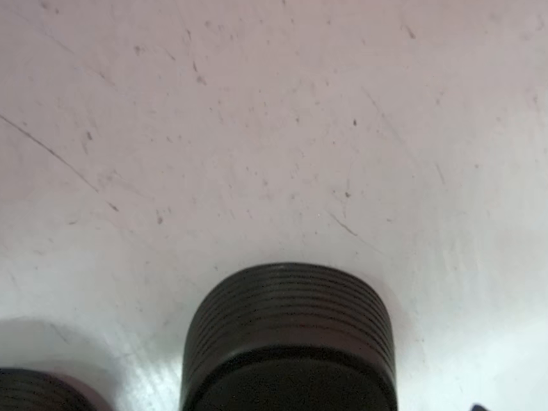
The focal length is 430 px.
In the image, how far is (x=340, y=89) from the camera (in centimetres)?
11.8

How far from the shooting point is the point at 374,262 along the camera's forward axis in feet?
0.420

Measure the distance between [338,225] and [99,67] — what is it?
76 millimetres

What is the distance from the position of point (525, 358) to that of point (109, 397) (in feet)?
0.430

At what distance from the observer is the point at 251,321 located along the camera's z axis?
109 millimetres

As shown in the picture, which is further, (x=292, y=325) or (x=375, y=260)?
(x=375, y=260)

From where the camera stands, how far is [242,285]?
118mm

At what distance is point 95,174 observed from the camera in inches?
4.68

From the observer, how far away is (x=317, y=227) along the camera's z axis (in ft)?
0.410

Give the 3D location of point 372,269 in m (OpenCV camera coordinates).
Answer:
(0.030, 0.018, 0.128)

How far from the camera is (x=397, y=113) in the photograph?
0.120 meters

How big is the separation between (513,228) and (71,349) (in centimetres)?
13.6

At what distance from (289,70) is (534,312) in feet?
0.345

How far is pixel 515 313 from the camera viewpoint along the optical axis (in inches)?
5.25

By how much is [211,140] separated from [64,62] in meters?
0.041

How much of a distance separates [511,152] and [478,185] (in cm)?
1.3

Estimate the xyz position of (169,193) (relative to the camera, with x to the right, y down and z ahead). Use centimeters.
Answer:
(-2.8, -0.3, 12.1)

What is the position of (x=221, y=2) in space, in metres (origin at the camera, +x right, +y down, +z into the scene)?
(-0.013, -0.050, 0.112)

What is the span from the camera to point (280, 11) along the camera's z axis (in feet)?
0.372
